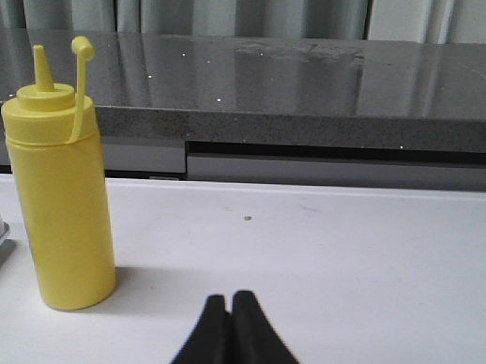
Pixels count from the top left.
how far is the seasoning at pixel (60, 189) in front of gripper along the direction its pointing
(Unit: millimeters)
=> About 205 millimeters along the axis.
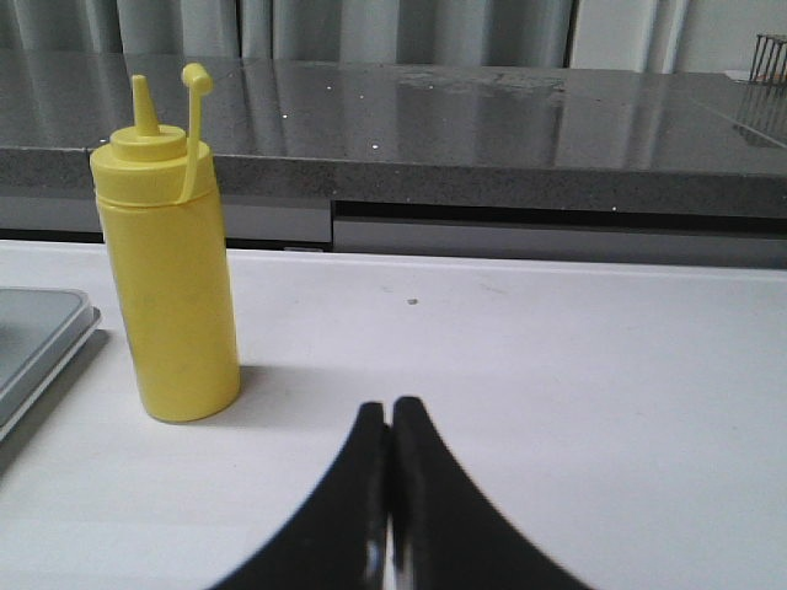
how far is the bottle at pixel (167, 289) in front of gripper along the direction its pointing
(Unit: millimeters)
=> About 207 millimeters along the axis.
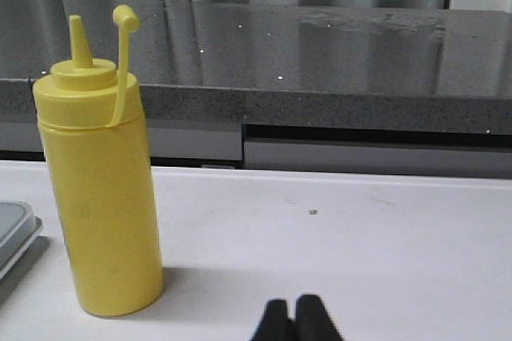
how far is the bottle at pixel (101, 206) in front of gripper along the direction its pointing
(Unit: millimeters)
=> About 208 millimeters along the axis.
